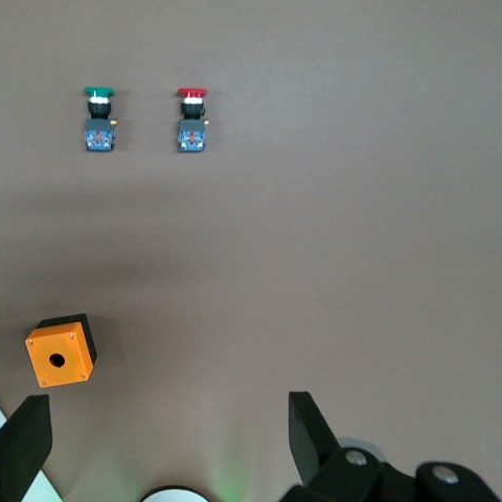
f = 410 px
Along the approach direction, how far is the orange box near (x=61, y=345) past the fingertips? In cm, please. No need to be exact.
The orange box near (x=61, y=345) is 39 centimetres ahead.
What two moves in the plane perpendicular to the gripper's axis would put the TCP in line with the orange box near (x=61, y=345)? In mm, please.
Shift 174 millimetres left and 115 millimetres down.
